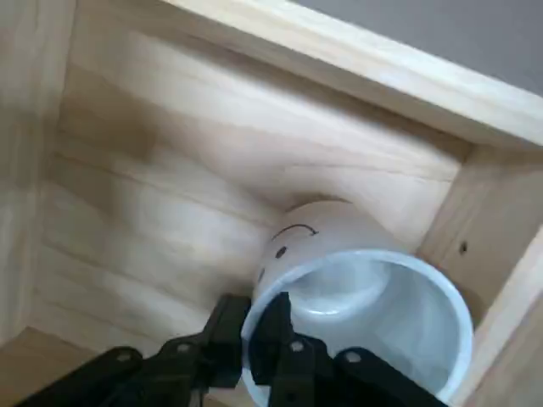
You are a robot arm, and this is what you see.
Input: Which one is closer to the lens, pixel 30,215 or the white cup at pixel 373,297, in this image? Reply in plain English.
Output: The white cup at pixel 373,297, by the look of it.
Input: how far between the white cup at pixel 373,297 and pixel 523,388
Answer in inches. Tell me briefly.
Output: Just about 3.1 inches.
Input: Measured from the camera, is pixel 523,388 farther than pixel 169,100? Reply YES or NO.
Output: NO.
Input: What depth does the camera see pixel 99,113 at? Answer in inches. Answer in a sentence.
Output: That's 8.7 inches.
